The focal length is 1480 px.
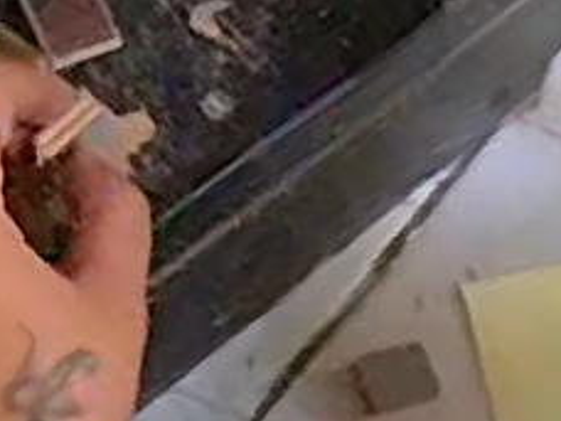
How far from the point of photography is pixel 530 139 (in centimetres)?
53.4

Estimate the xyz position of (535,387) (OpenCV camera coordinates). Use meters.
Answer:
(0.082, 0.057, 0.500)

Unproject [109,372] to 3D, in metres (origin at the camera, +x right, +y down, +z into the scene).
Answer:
(-0.035, 0.034, 0.307)

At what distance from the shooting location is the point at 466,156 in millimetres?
522

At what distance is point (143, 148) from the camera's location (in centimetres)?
38.2

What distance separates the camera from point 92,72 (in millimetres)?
387

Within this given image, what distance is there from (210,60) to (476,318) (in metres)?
0.162

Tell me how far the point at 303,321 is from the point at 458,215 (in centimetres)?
6.6

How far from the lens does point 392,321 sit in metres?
0.509

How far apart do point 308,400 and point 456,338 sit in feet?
0.176

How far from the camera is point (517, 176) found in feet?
1.736

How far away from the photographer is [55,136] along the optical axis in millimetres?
350

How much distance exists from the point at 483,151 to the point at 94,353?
0.845 feet

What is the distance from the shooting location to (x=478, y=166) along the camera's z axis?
530 millimetres

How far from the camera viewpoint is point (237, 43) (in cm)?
39.7

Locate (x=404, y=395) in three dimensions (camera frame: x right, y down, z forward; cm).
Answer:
(4.0, 6.0, 49.8)
